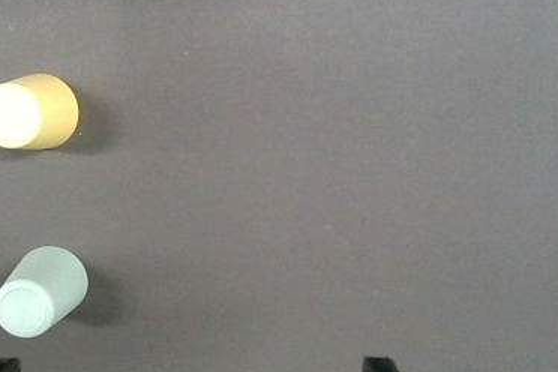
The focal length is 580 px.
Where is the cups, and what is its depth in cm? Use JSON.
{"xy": [42, 291], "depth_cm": 52.6}
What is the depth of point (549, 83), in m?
0.571
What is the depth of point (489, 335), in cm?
61.2
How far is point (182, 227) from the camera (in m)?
0.603
